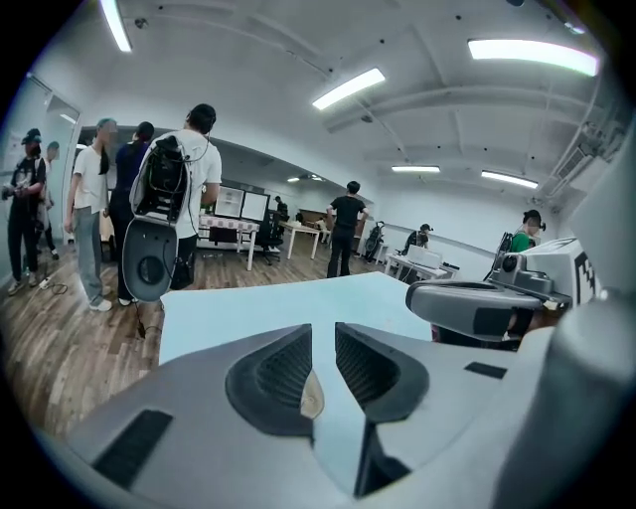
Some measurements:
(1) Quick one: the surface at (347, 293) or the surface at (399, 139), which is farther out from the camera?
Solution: The surface at (399, 139)
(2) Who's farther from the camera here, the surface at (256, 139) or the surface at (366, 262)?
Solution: The surface at (366, 262)
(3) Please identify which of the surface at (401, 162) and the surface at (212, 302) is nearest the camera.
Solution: The surface at (212, 302)
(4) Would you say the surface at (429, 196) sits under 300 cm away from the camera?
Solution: No
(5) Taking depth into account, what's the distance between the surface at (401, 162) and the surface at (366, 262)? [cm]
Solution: 316 cm
